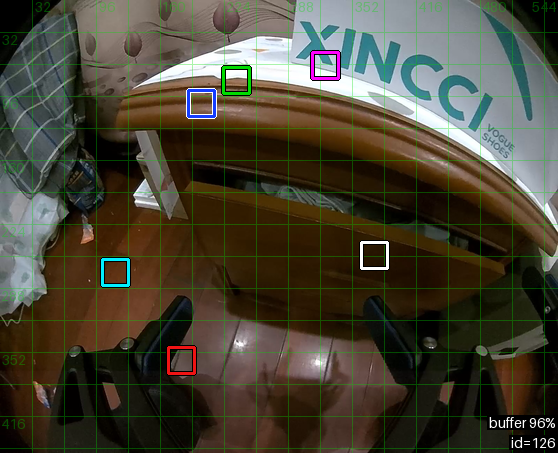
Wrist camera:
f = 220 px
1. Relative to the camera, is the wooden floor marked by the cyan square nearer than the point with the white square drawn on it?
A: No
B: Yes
A
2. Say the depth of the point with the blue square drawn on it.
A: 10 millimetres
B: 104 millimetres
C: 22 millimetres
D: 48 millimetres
B
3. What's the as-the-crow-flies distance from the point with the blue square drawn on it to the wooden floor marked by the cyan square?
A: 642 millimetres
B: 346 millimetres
A
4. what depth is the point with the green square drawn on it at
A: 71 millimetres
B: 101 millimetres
B
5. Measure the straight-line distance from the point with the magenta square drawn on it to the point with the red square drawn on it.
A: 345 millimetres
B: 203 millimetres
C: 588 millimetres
C
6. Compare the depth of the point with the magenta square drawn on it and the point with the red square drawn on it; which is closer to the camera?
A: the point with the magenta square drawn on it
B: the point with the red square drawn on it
A
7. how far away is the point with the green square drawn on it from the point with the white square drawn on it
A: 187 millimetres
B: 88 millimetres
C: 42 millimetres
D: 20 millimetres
A
